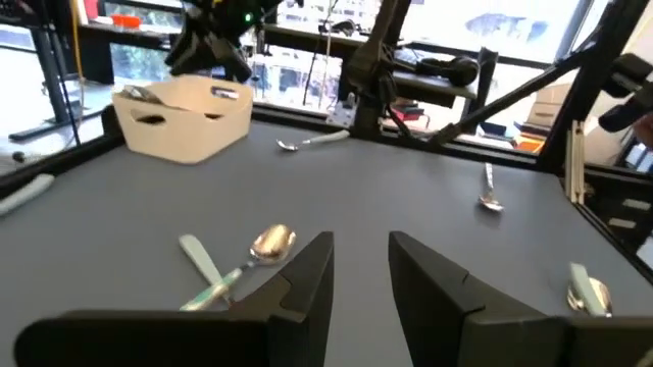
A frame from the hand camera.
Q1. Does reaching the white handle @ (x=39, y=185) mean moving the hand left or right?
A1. left

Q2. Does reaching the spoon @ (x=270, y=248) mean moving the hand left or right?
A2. left

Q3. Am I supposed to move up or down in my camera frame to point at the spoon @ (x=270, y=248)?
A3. down

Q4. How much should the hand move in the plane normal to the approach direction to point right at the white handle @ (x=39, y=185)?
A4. 33.1 cm left / 6.6 cm down

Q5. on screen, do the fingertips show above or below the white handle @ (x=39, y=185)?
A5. below

